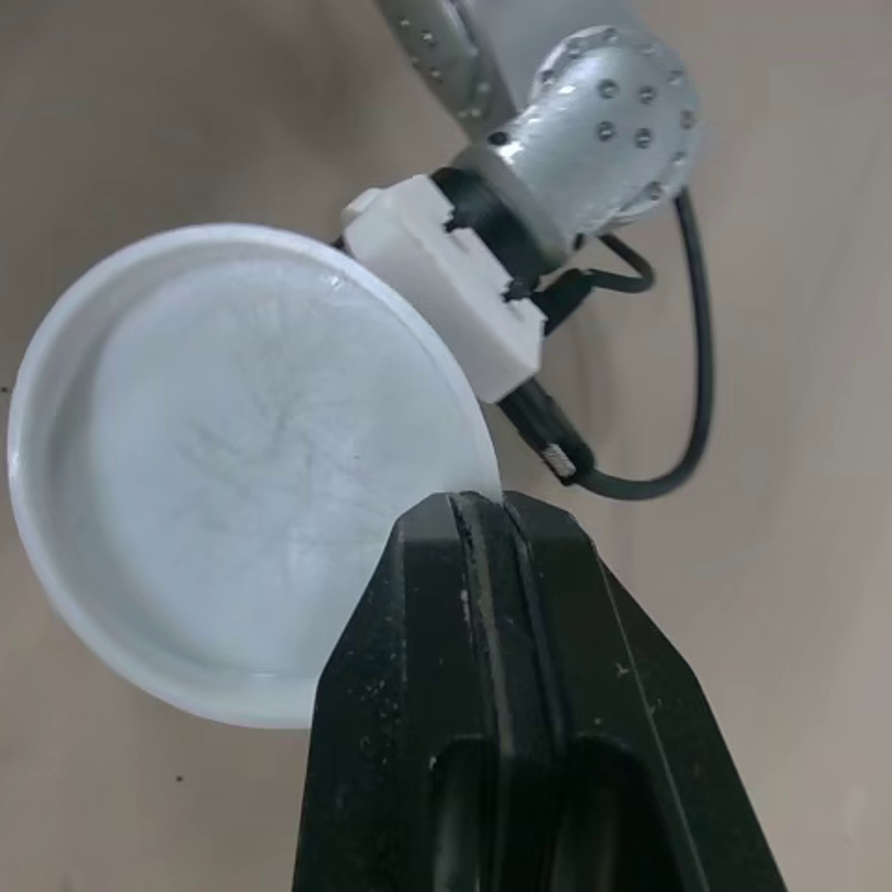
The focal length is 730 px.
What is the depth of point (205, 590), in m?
0.109
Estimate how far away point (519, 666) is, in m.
0.062
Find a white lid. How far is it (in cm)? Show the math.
Position in the image: (236, 407)
Opposite edges: (80, 634), (377, 281)
Size in the image = √((377 - 80)² + (634 - 281)²) = 461 px
Real size ≈ 6.4 cm
Depth = focal length · real size / size in the image = 730 · 6.4 / 461 = 10.1 cm
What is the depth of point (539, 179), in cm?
20.1
